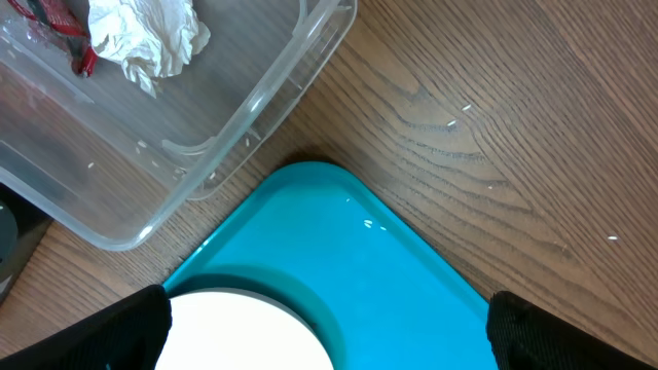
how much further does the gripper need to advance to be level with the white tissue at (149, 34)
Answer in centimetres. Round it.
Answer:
13 cm
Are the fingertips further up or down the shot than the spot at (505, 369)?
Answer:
up
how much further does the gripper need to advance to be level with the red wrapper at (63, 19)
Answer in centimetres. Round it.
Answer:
17 cm
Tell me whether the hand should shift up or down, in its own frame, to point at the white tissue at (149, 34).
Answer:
up
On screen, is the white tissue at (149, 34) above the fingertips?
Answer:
yes
